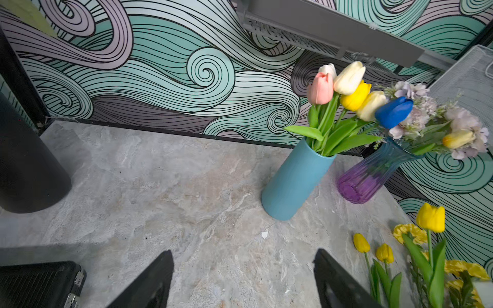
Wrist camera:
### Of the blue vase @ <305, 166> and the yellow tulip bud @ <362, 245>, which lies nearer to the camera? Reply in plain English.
It's the blue vase.

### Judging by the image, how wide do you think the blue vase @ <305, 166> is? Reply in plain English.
Just about 0.084 m.

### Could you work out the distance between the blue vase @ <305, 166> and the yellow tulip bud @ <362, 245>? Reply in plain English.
My estimate is 0.298 m.

